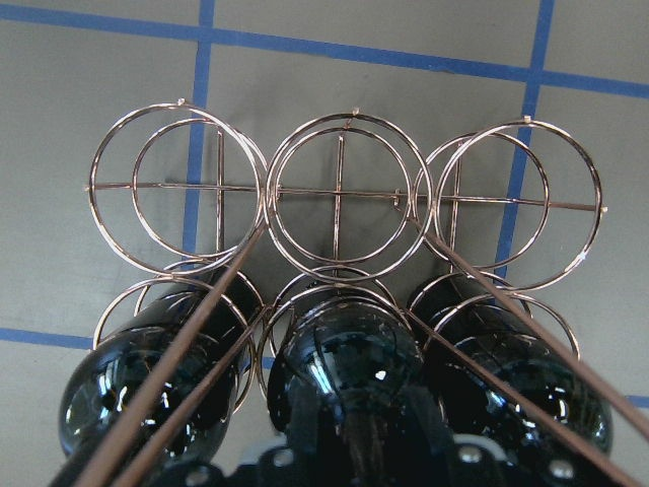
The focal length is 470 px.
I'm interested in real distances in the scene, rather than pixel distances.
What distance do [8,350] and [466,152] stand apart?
0.387 metres

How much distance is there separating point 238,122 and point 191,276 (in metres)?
0.119

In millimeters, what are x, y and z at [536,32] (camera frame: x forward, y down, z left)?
(333, -148, -147)

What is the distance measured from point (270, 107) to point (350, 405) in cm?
23.8

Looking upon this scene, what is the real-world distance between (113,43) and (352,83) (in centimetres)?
17.2

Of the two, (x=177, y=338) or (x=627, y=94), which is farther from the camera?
(x=627, y=94)

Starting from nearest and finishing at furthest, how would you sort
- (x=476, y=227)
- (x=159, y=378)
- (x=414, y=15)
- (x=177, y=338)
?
(x=159, y=378), (x=177, y=338), (x=414, y=15), (x=476, y=227)

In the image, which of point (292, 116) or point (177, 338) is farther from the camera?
point (292, 116)

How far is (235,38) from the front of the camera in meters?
0.331

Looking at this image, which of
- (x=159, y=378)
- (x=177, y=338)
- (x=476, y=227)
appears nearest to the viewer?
(x=159, y=378)

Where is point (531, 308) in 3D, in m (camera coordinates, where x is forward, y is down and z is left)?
(0.364, 0.053, -0.156)

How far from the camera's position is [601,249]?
359mm

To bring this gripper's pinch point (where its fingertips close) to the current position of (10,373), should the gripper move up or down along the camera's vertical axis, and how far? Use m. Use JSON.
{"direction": "down", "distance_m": 0.046}

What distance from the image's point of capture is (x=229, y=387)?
9.46 inches

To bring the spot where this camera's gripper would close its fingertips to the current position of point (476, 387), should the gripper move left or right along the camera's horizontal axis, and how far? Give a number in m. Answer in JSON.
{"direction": "right", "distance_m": 0.057}

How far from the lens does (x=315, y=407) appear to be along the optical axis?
15.7 cm

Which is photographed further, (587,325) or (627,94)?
(587,325)

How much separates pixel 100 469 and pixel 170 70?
10.93 inches

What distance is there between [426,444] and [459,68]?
11.11 inches

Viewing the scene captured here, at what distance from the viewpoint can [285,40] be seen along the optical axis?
0.331 meters

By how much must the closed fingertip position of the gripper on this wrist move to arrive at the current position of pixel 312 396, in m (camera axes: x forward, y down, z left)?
(0.016, -0.002, 0.018)

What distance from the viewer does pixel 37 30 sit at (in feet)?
1.080

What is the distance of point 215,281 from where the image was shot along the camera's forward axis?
0.978 feet

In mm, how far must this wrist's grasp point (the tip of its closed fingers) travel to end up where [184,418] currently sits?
75

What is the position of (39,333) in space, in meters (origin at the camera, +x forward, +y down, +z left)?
(0.366, 0.073, 0.229)

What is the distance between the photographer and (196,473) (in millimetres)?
112

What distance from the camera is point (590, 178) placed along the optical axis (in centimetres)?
35.0
